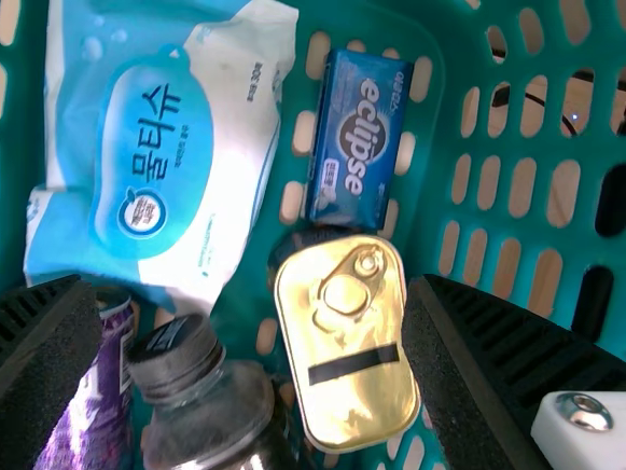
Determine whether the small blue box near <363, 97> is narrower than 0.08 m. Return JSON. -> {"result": true}
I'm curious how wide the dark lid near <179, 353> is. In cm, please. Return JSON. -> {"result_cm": 3.8}
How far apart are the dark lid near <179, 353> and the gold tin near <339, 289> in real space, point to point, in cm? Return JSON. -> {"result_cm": 7.2}
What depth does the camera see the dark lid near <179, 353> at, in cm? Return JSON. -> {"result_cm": 17.2}
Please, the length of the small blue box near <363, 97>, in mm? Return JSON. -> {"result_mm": 76}
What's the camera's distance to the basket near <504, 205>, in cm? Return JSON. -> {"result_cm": 16.7}
